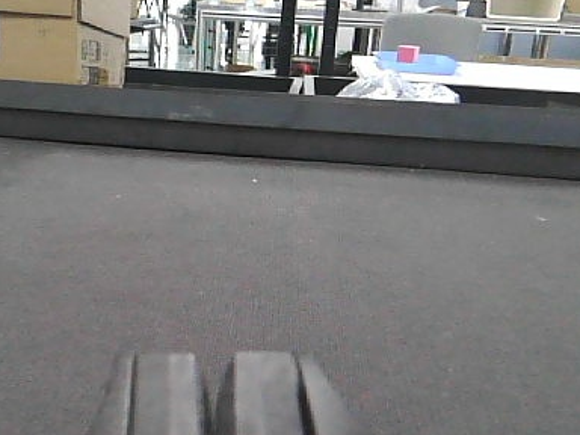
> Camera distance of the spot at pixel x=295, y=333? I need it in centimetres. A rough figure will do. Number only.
51
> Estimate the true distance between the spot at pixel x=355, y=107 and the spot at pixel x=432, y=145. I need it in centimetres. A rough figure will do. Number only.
11
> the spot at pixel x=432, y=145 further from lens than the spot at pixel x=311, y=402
yes
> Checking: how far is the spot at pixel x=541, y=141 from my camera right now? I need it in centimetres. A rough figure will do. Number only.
95
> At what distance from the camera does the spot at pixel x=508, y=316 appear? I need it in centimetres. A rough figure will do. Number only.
57
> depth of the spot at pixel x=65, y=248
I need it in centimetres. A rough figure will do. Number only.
62
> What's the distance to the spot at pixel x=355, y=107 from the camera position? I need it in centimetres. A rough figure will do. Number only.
94
